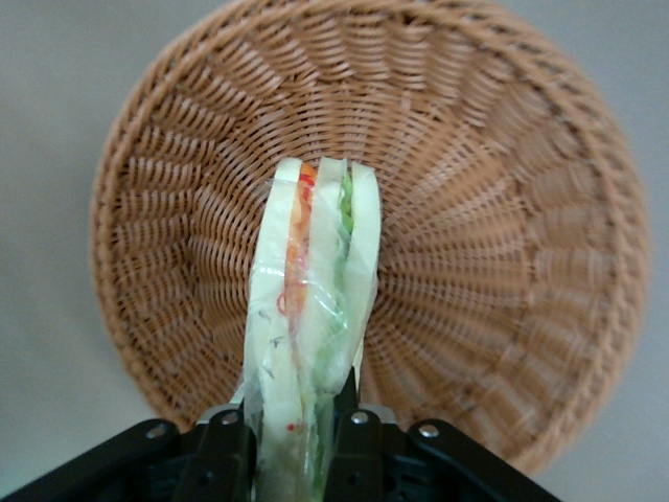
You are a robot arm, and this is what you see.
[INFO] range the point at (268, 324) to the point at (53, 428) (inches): 13.5
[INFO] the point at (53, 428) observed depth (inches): 13.9
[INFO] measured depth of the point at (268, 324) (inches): 5.1
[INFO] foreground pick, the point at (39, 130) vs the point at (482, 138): point at (482, 138)
